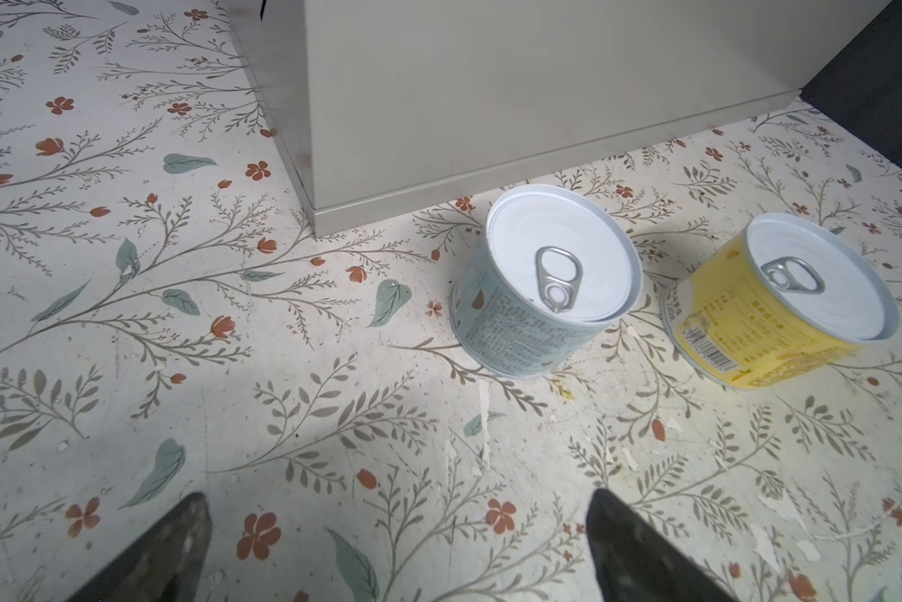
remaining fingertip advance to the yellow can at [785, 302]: 10 centimeters
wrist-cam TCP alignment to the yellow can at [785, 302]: right: 19 centimeters, up: 0 centimeters
